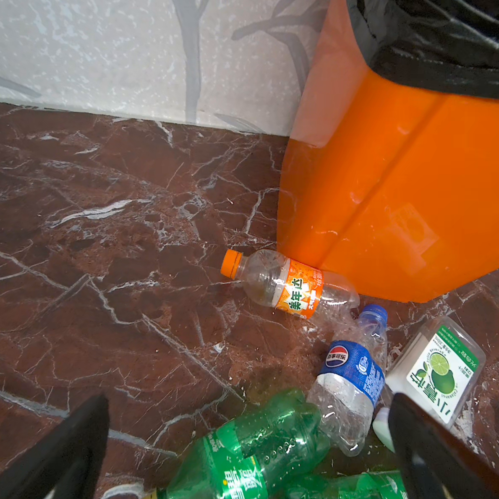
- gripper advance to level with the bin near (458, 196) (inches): 6.1
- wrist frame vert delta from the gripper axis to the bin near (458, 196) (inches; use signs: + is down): -0.9
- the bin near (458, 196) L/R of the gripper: right
